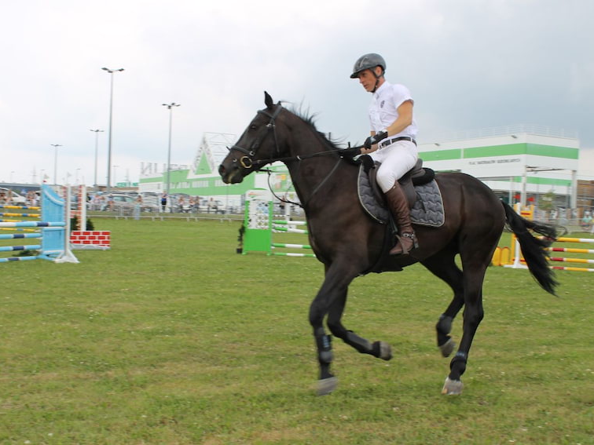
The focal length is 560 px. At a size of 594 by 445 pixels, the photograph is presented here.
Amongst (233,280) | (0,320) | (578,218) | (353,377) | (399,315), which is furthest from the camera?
(578,218)

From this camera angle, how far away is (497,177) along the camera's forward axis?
172 feet

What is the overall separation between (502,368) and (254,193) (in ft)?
86.9

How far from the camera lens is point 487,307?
9558mm

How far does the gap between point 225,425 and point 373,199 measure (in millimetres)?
2582

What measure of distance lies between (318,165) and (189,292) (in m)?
5.31

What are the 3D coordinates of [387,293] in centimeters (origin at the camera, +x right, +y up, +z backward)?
(174, -136, -1086)

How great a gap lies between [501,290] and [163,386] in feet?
27.8

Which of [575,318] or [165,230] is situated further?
[165,230]

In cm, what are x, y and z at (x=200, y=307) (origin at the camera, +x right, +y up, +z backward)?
(-150, -132, -874)

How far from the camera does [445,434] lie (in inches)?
163

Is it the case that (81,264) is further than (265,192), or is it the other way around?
(265,192)

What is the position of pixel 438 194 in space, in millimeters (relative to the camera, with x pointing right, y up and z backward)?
(1489, 299, -5991)

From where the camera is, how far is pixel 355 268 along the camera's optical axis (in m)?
5.23

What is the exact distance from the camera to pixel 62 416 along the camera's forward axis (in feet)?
13.7

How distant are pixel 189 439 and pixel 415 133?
3.82 meters

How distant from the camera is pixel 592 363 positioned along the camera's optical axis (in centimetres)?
609

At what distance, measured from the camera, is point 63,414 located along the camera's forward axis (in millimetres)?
4193

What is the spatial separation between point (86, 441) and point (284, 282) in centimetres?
813

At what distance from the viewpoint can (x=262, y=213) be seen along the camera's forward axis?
17.6 meters

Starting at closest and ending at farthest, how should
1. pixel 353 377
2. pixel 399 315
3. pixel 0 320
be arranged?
pixel 353 377 → pixel 0 320 → pixel 399 315

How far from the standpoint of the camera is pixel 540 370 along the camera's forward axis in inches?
230

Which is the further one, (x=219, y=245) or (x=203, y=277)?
(x=219, y=245)
